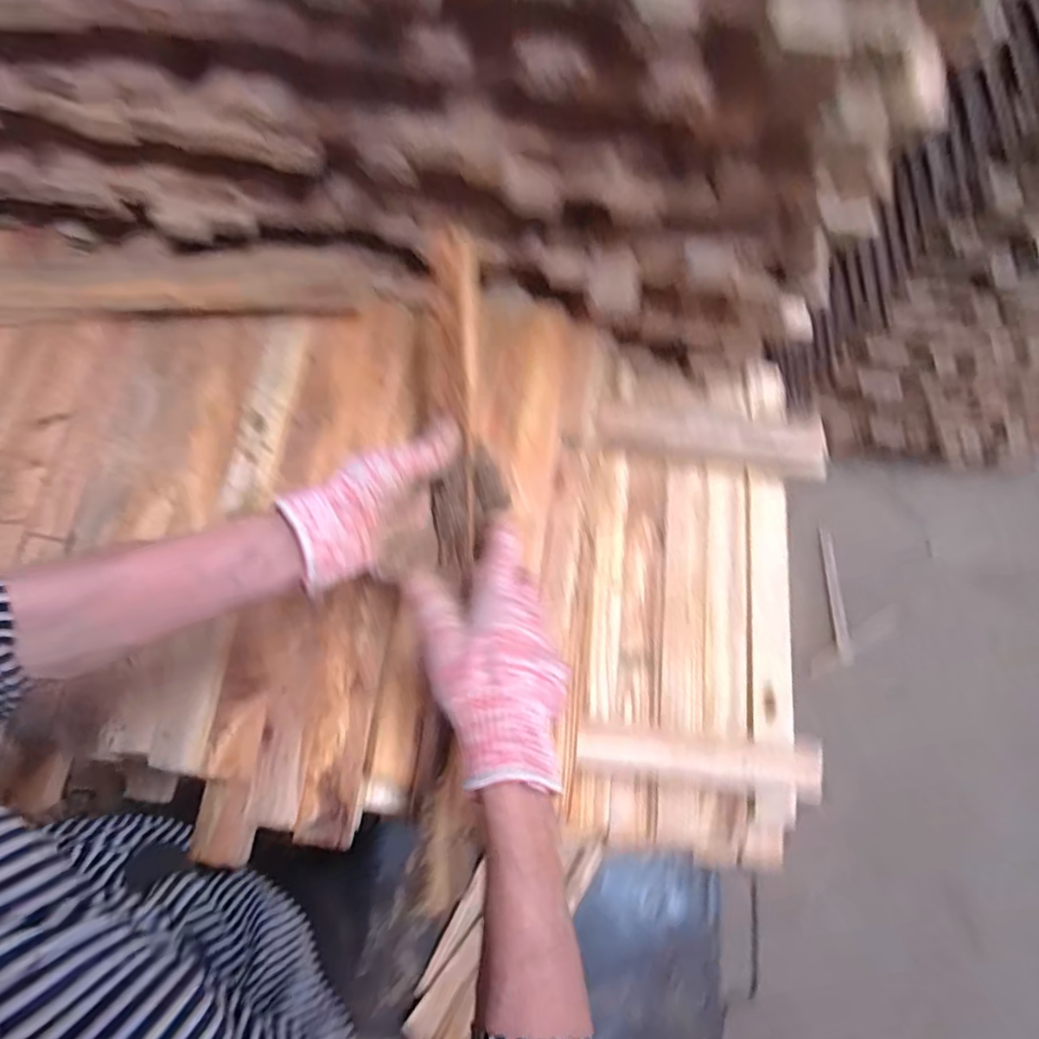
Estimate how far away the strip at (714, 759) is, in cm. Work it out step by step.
Edge pixels: (576, 741), (823, 775)
Physical size ~ 22.0 cm
Apparent size = sqrt((823 - 576)**2 + (775 - 741)**2) = 249 px
Focal length ~ 580 px
Depth = focal length * physical size / apparent size = 580 * 22.0 / 249 = 51.2 cm
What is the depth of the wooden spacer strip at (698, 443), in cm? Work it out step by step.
Edge pixels: (597, 433), (827, 450)
Physical size ~ 24.0 cm
Apparent size = sqrt((827 - 597)**2 + (450 - 433)**2) = 231 px
Depth = focal length * physical size / apparent size = 580 * 24.0 / 231 = 60.3 cm
